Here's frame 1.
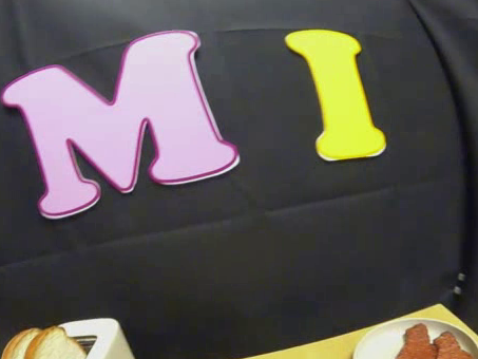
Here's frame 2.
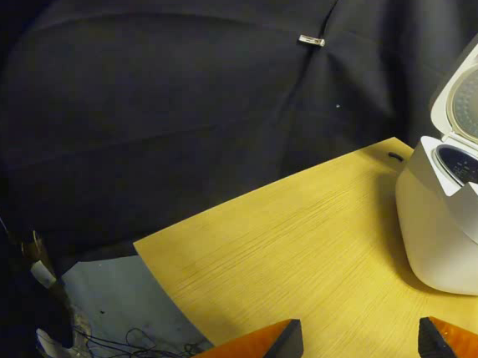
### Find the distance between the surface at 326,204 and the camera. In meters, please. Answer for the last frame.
0.440 meters

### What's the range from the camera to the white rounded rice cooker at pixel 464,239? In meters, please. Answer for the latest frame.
0.213 meters

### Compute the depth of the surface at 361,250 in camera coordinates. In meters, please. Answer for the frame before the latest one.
0.639 meters

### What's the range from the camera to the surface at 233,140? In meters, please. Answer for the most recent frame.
0.902 meters

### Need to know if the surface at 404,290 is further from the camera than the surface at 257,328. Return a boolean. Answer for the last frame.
True

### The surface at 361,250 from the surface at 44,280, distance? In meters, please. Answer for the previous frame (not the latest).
0.610 meters

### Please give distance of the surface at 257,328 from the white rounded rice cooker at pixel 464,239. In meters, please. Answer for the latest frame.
0.264 meters

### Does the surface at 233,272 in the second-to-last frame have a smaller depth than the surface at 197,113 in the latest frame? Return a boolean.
True

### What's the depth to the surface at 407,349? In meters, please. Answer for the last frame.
0.209 meters

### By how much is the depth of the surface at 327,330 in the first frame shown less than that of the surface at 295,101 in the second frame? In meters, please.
0.288 meters

